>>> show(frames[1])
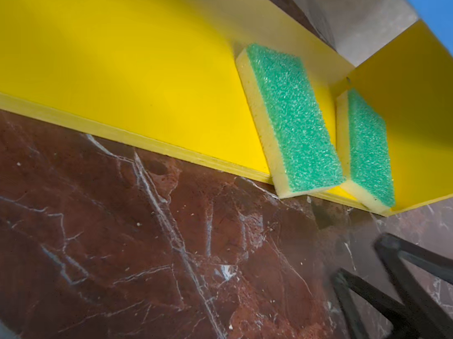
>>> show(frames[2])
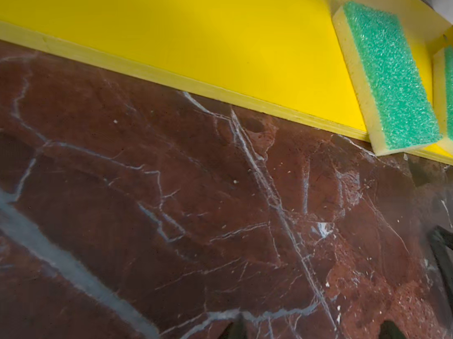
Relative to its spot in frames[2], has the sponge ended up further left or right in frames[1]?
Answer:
left
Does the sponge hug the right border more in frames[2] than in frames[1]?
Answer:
yes
